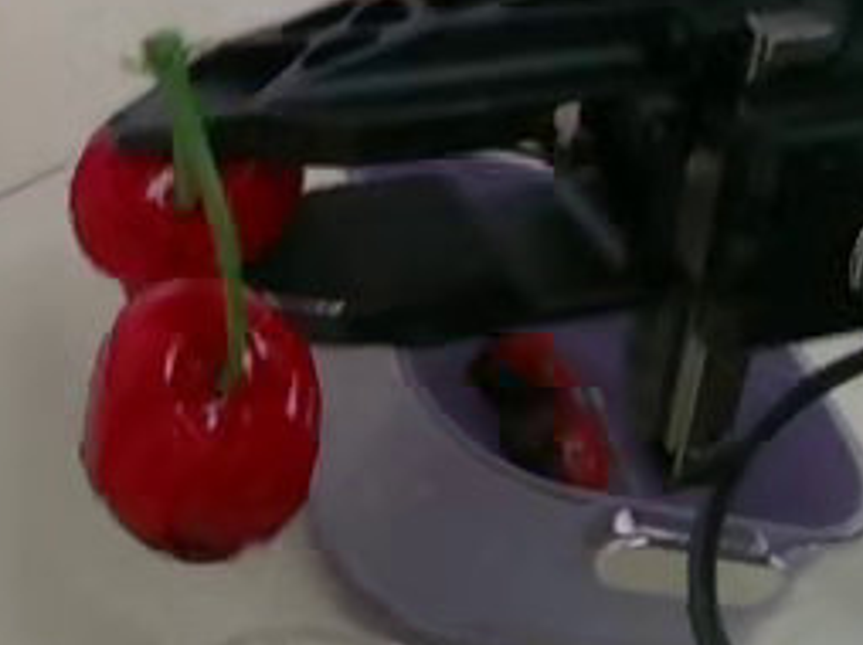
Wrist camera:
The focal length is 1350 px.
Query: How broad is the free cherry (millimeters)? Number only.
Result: 24
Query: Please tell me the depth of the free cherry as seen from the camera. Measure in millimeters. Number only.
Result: 136
